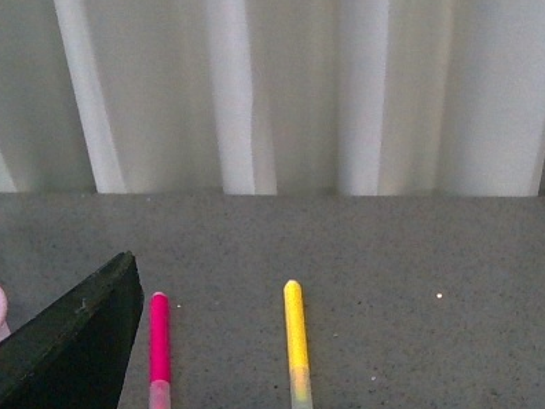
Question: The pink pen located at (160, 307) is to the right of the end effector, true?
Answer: No.

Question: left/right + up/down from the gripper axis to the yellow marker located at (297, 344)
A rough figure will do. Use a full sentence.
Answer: To point right at the yellow marker located at (297, 344), I need to shift 20 millimetres to the left and 293 millimetres down.

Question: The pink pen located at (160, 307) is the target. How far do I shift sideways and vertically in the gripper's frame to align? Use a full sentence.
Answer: The sideways and vertical offset from the gripper's axis to the pink pen located at (160, 307) is 143 millimetres to the left and 296 millimetres down.

